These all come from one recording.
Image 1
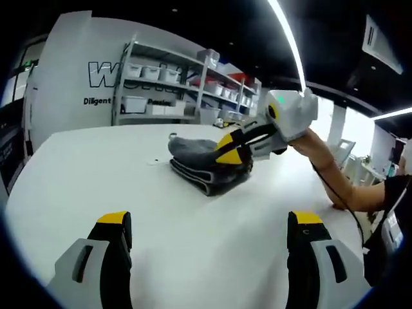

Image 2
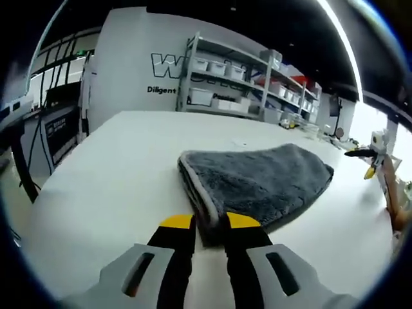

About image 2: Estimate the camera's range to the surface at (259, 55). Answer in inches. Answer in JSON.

{"answer_in": 99.9}

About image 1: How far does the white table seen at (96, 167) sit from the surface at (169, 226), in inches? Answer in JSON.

{"answer_in": 10.0}

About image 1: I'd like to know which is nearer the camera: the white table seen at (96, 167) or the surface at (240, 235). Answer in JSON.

{"answer": "surface at (240, 235)"}

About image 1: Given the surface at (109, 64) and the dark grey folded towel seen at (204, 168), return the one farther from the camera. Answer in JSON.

{"answer": "surface at (109, 64)"}

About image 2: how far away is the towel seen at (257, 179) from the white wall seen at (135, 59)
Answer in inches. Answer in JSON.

{"answer_in": 101.6}

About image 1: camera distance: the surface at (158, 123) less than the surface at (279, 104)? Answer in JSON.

{"answer": false}

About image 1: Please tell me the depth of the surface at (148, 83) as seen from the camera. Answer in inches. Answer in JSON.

{"answer_in": 86.5}

